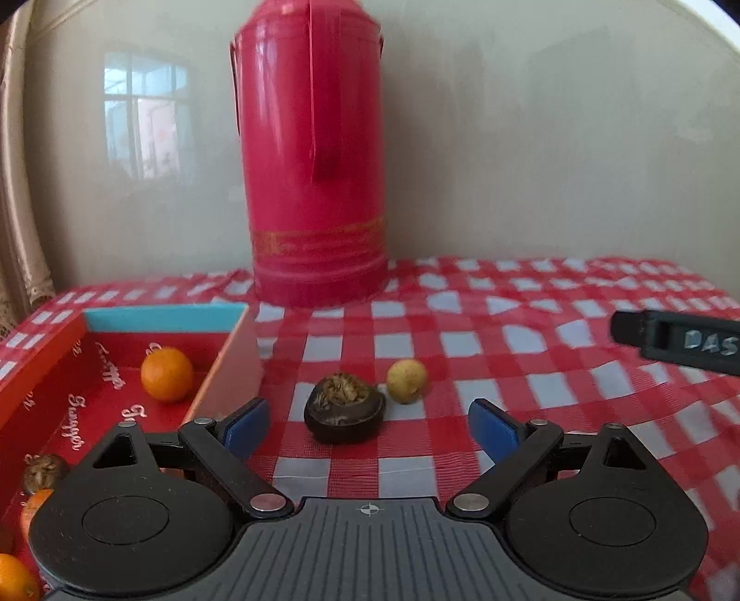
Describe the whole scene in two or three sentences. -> A table covered with a checked cloth holds a tall container with a handle, an open box with small round items in it, and two more small round items lying on the cloth. A gripper with two dark jaws reaches in from the bottom of the view. Behind the table is a shiny pale wall with a window reflected in it.
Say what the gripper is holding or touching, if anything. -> The gripper isn't holding anything.
Is the tall red thermos at 314,186 further back in the scene than the surface at 495,122? -> No
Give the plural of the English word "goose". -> The plural of "goose" is "geese".
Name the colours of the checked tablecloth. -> Red and white
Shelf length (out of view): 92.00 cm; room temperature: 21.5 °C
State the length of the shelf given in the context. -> The shelf is 92.00 cm long.
If I'm looking through this camera, how far away is the red box at 227,370? Tell me briefly. -> Depth: 170 mm.
What is the distance between the camera and the small yellow fruit at 405,381? Answer in a sentence. -> I'd say 208 mm.
Which of the two, the surface at 289,379 or the dark brown fruit at 343,409, is further from the camera? Answer in a sentence. -> The surface at 289,379 is farther.
